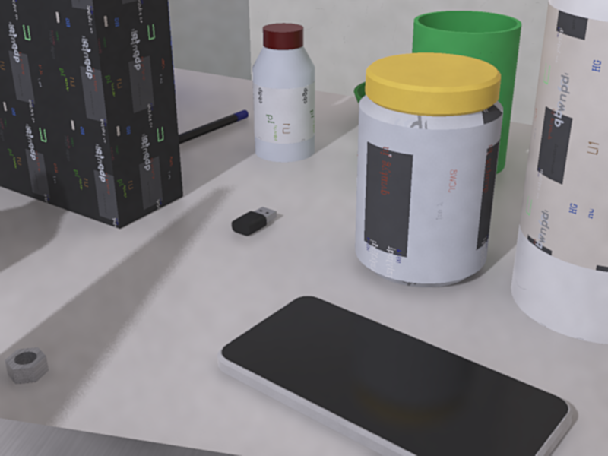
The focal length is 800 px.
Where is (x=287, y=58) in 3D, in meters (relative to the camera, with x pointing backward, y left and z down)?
(-0.579, 0.012, -0.122)

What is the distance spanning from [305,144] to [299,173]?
3.2 centimetres

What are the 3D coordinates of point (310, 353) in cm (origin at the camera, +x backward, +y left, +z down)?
(-37.3, -0.3, 5.9)

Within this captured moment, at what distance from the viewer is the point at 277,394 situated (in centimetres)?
35.2

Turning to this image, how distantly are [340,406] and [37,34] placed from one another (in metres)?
0.30

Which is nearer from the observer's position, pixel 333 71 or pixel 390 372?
pixel 390 372

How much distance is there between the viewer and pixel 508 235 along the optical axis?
49.9 centimetres

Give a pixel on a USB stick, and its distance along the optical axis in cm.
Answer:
[253,221], 49.8 cm

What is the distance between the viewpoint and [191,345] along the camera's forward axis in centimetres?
39.4

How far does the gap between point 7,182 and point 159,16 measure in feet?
0.56

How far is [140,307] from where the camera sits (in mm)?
425

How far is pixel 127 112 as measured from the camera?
19.15 inches

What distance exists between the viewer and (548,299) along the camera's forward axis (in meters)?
0.40

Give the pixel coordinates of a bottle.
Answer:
(283, 96)

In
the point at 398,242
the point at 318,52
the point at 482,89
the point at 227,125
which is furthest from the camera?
the point at 318,52

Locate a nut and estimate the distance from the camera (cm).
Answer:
(26, 365), 36.5 cm

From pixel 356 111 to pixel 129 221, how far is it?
10.89 inches

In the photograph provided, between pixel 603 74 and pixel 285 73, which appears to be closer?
pixel 603 74

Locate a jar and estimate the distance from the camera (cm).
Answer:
(427, 167), 40.4 cm

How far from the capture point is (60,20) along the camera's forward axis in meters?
0.46

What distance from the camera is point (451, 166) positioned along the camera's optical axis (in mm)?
404
